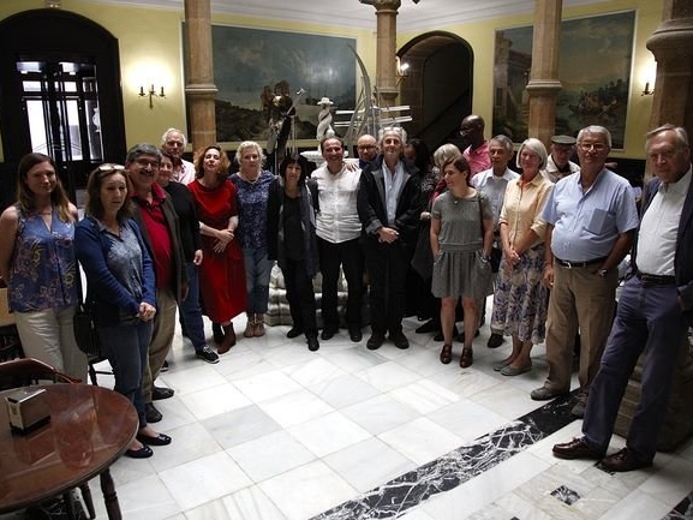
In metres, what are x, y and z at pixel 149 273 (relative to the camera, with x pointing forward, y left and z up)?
(3.13, 1.07, -0.07)

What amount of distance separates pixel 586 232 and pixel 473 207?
0.98 meters

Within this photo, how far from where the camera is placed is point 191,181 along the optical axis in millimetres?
4633

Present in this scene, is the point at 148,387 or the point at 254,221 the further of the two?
the point at 254,221

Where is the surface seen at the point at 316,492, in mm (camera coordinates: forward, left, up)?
(2914, 152, -1180)

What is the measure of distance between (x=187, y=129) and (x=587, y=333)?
929 cm

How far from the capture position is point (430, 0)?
458 inches

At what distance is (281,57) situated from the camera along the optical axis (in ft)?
39.9

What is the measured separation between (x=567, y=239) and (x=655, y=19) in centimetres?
794

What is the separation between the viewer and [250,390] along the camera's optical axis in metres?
4.06

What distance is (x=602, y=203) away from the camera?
3.25m

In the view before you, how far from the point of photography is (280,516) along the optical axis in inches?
108

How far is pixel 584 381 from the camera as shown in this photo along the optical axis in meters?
3.74

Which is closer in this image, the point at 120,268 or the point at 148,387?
the point at 120,268

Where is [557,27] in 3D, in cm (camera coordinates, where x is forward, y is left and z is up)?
(867, -318, 350)

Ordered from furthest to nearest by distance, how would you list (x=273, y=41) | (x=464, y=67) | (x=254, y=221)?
(x=464, y=67), (x=273, y=41), (x=254, y=221)

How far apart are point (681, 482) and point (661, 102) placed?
6.58 feet

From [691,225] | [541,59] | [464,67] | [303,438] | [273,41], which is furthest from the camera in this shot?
[464,67]

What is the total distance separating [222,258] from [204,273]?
0.18m

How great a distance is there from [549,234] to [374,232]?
52.5 inches

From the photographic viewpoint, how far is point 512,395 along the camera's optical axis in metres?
3.95

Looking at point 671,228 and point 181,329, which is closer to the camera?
point 671,228

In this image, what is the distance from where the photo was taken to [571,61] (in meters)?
10.5
